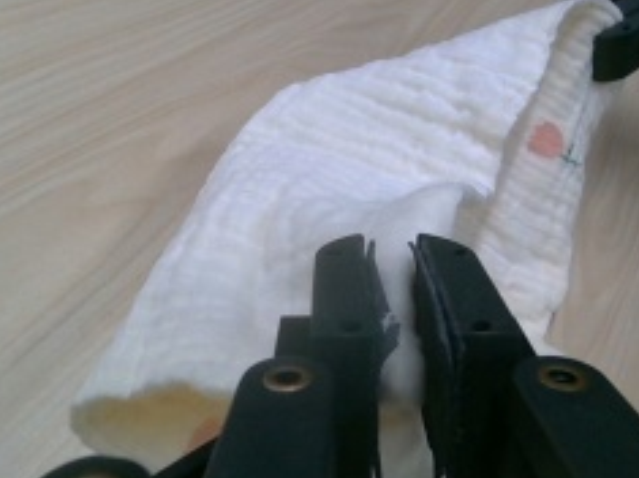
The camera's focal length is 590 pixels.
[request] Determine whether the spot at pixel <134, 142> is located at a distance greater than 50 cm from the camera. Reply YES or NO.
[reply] NO
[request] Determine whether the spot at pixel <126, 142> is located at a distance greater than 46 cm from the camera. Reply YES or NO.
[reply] NO
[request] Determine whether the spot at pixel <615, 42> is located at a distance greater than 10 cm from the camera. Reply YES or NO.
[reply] YES
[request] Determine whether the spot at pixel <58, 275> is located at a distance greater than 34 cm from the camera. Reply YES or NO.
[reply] NO
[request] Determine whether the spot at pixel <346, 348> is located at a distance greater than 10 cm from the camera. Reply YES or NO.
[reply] NO
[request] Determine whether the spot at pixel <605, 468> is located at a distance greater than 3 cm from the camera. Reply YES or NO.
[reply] YES
